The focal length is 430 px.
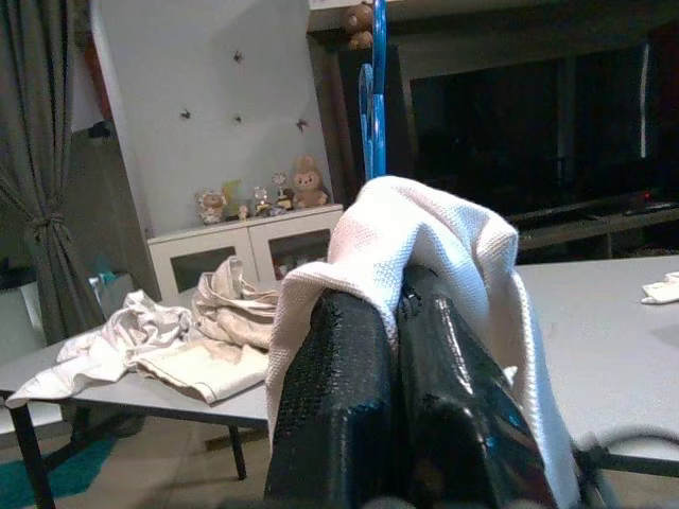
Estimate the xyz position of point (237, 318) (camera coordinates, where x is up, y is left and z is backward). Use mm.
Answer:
(-117, 196, -798)

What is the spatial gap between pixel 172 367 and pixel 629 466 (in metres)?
0.624

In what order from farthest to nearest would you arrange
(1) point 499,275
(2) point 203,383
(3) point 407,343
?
(2) point 203,383
(1) point 499,275
(3) point 407,343

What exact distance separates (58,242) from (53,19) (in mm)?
781

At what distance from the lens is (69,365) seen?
0.755m

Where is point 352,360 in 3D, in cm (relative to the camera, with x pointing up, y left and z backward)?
(-1.5, -0.1, -6.2)

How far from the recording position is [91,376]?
0.710 metres

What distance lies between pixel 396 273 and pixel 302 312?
0.021 metres

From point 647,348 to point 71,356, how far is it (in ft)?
3.210

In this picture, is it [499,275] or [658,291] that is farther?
[658,291]

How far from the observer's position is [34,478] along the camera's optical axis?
2.833ft

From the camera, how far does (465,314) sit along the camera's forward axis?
99 millimetres

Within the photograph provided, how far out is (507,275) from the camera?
10.2 cm

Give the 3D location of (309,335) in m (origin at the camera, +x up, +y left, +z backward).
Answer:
(-0.013, 0.006, -0.072)

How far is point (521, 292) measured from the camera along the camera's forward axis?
99 mm

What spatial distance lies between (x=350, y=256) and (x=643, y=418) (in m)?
0.489

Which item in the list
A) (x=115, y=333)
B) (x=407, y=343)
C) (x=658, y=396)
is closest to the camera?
(x=407, y=343)

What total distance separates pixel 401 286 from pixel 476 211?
3.5 cm

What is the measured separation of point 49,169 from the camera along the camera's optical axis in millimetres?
1556

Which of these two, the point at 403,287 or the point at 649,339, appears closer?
the point at 403,287

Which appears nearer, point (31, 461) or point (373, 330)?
point (373, 330)

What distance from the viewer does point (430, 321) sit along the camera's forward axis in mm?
68

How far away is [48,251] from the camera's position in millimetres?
1586
